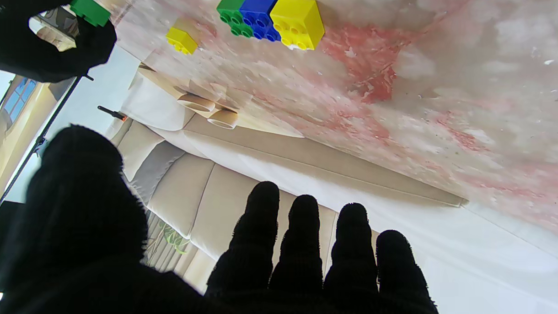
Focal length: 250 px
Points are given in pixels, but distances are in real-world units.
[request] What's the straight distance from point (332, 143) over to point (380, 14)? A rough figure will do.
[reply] 0.37 meters
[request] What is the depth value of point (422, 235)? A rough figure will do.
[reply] 0.45 meters
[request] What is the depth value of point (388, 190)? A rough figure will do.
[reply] 0.49 meters
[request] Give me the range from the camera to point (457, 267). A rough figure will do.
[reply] 0.41 meters
